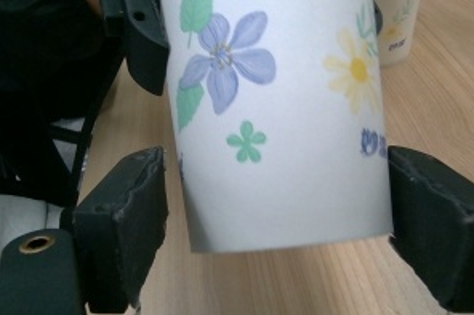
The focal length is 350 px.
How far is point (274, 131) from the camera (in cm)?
8.5
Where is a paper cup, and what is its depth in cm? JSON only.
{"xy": [273, 80], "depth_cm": 8.5}
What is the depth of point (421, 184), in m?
0.08
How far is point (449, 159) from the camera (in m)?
0.22
